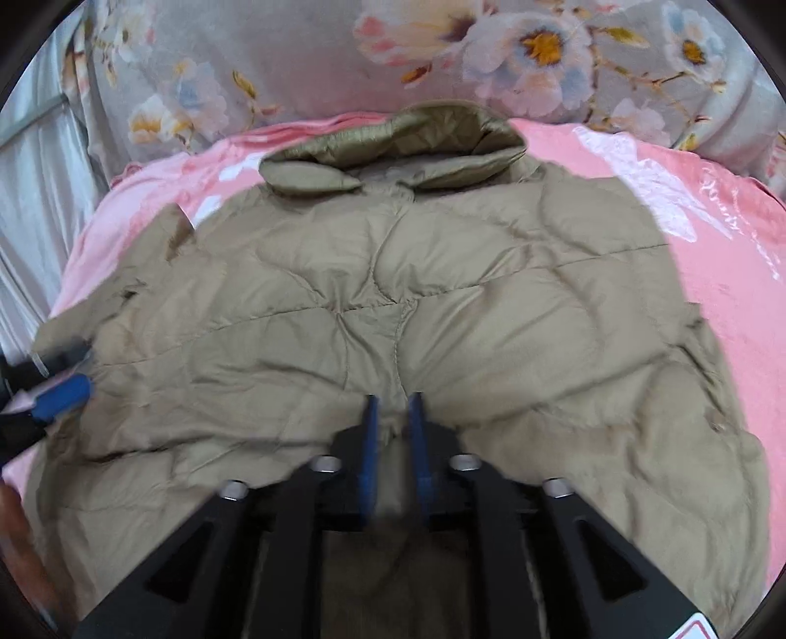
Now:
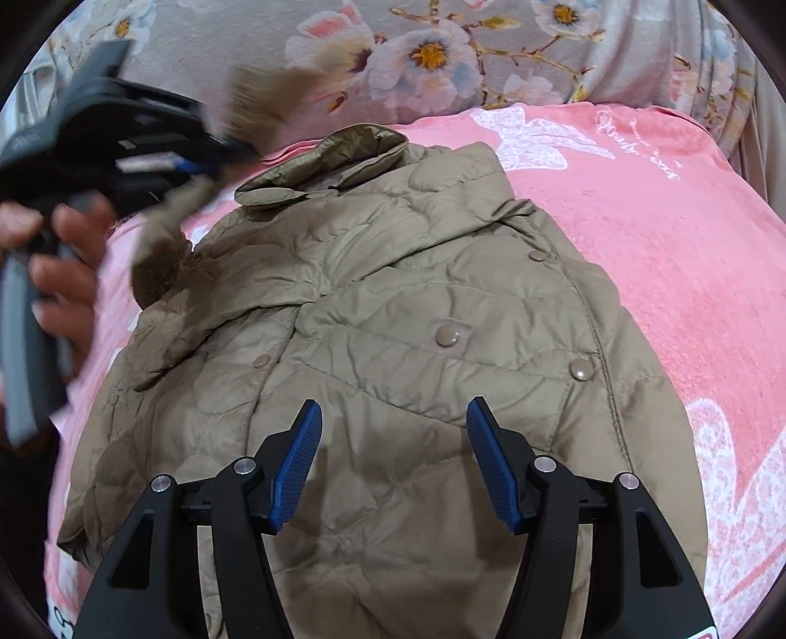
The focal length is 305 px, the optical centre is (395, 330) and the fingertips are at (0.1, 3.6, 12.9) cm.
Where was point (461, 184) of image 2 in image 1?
[628, 253]
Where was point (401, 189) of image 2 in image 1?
[532, 228]
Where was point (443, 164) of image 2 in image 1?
[592, 204]
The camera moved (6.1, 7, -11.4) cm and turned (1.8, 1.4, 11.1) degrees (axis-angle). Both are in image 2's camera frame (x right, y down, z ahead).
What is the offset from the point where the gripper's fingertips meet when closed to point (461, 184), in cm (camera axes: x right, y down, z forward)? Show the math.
Match in image 1: (628, 253)
Lens distortion: too large to triangulate
Estimated depth ≈ 25.8 cm
Right of the camera ≈ 6.2 cm
Down from the camera ≈ -13.7 cm
From the fingertips = (right, down, depth) − fingertips = (6.2, -13.7, 25.8) − (0.1, 3.6, 12.9) = (6.1, -17.3, 12.9) cm
Between the fingers? no
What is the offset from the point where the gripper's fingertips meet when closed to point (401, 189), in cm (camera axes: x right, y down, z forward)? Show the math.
Match in image 1: (532, 228)
Lens distortion: too large to triangulate
Estimated depth ≈ 28.6 cm
Right of the camera ≈ 0.6 cm
Down from the camera ≈ -14.3 cm
From the fingertips = (right, down, depth) − fingertips = (0.6, -14.3, 28.6) − (0.1, 3.6, 12.9) = (0.5, -17.9, 15.7) cm
Between the fingers? no
